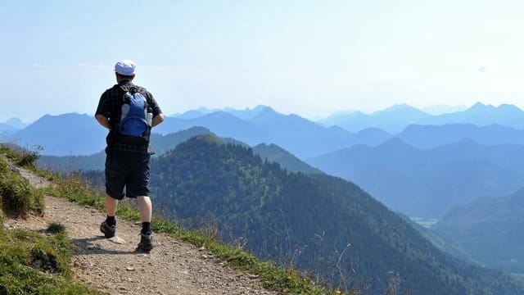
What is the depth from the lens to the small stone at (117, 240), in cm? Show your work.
Edge pixels: (108, 239), (125, 243)
Real size across the view ≈ 30.8 cm
Apparent size = √((125 − 108)² + (243 − 239)²) = 17 px
Focal length ≈ 460 px
Depth = focal length × real size / apparent size = 460 × 30.8 / 17 = 833.4 cm
